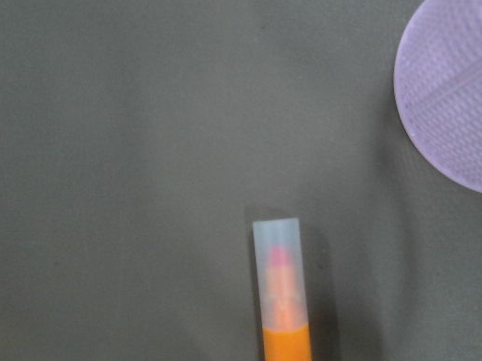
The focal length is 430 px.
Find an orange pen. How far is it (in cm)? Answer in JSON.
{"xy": [284, 314], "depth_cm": 14.4}
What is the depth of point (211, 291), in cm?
15.6
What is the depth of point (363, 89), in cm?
15.7
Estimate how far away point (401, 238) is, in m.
0.155
